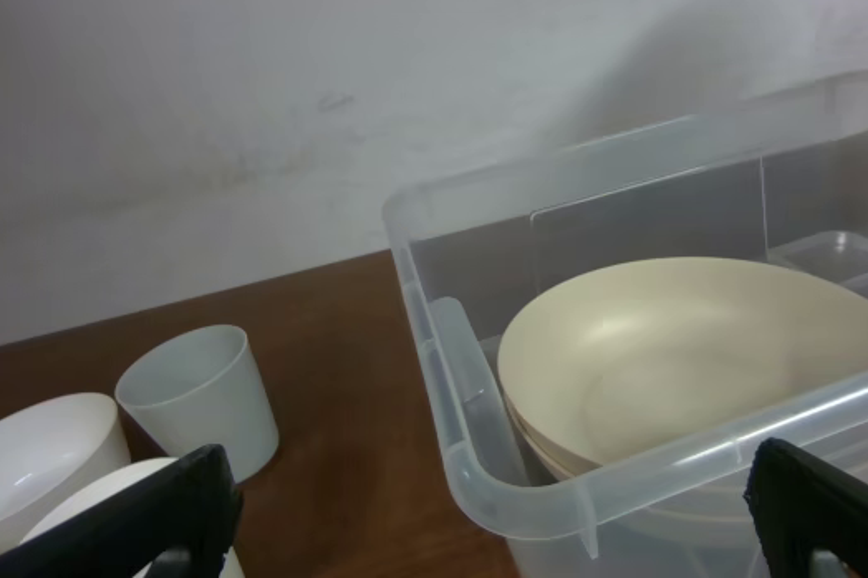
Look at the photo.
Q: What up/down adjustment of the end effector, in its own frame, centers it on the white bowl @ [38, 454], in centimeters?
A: down by 19.7
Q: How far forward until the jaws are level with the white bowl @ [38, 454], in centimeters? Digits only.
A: 20.6
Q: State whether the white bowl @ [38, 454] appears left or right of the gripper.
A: left
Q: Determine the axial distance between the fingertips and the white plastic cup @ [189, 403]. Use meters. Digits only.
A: 0.164
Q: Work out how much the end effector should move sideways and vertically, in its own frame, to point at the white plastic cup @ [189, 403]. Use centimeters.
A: left by 17.0, then down by 11.8
